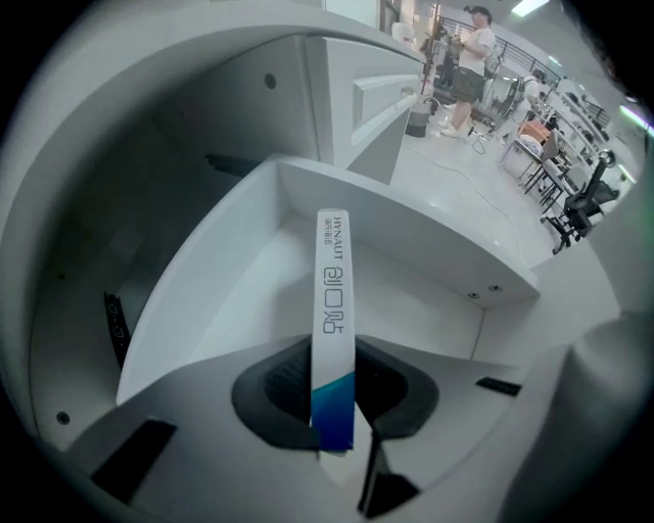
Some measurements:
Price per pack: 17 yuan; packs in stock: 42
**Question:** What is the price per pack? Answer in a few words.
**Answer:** 17 yuan

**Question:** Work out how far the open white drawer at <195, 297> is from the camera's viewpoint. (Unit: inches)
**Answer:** 4.6 in

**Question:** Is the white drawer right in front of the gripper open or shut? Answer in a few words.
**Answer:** It is open

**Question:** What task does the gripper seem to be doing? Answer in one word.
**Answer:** Grasping

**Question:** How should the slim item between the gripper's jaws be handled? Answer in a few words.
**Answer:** Grip gently, avoid crushing it

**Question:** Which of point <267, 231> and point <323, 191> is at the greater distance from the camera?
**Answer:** Point <267, 231>

